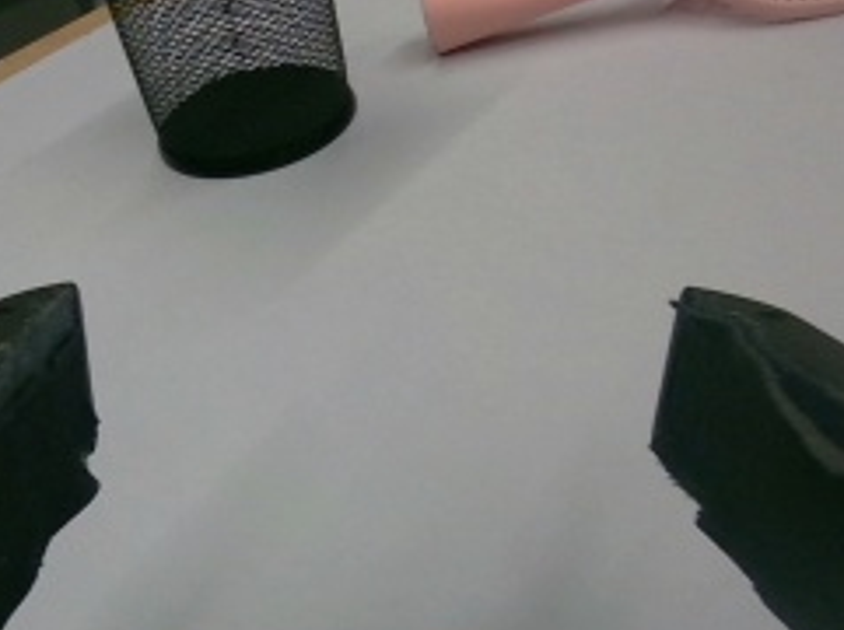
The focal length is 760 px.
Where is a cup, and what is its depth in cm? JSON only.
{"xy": [218, 1], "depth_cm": 25.9}
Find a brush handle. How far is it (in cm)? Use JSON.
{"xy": [481, 1], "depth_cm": 31.0}
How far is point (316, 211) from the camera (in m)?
0.261
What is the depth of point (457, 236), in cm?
23.6
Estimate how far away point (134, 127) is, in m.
0.340
